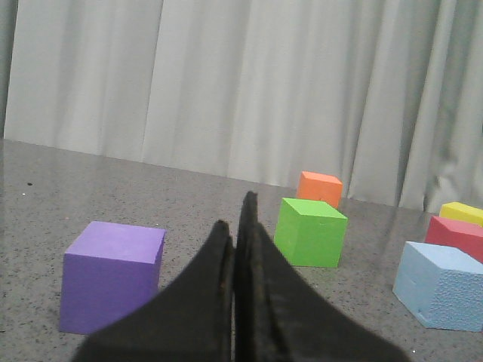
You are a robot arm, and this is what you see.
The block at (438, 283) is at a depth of 13.2 inches.
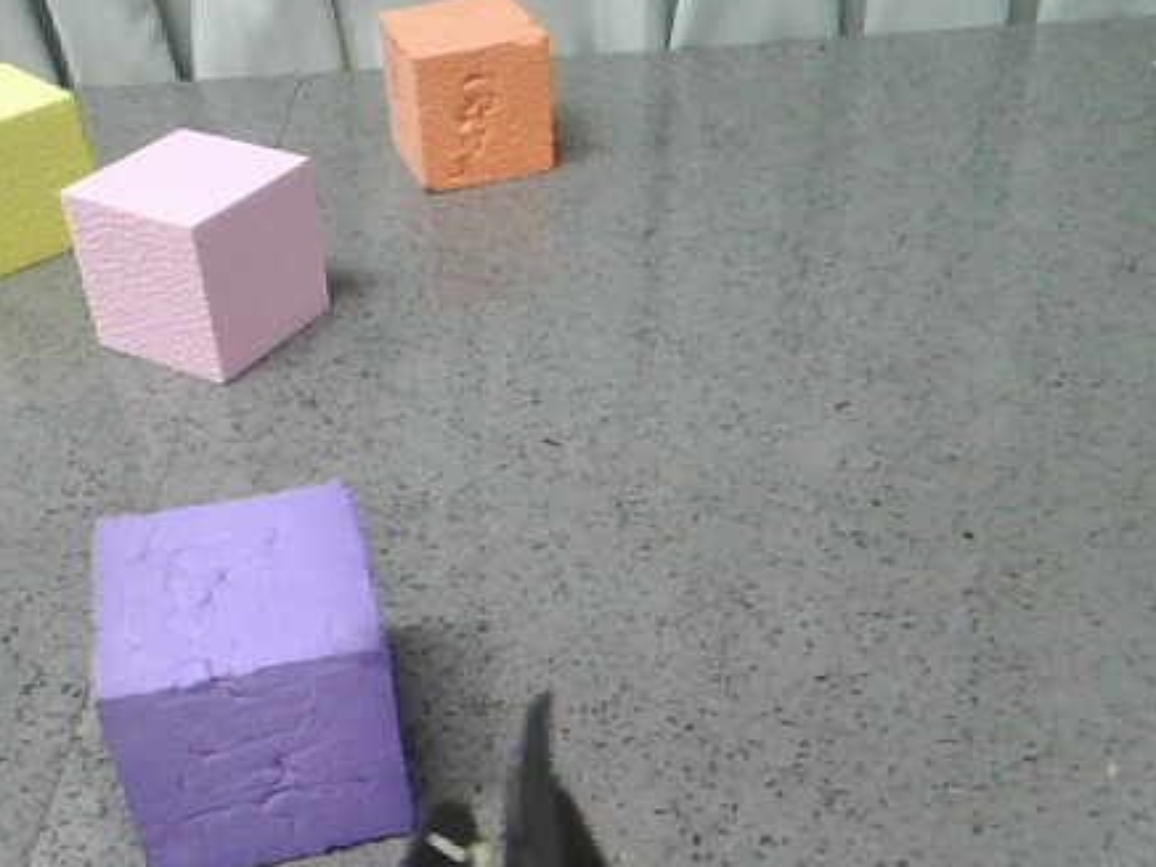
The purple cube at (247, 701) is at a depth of 10.3 inches.
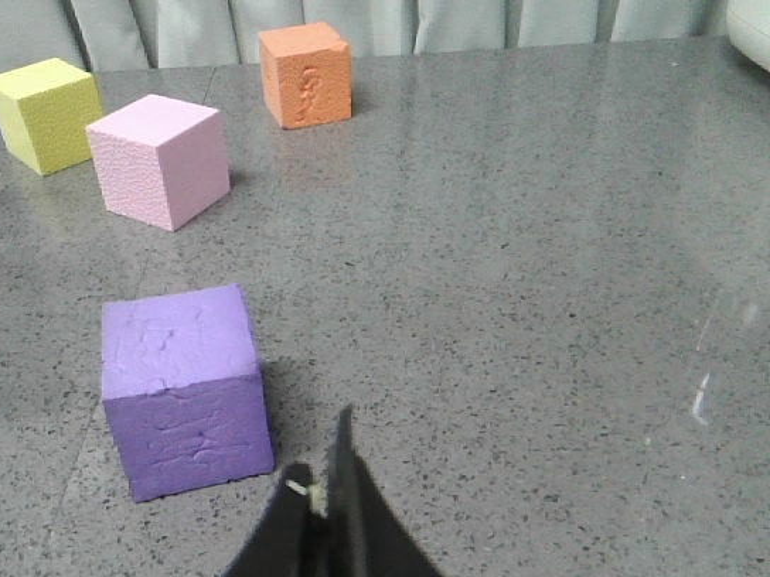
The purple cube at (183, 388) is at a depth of 10.1 inches.
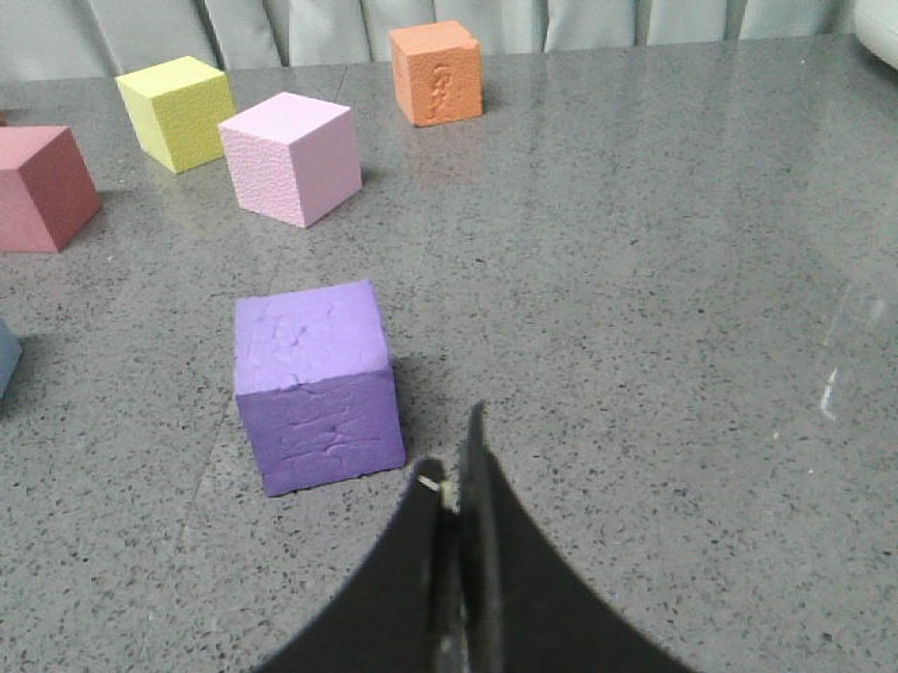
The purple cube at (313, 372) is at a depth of 10.2 inches.
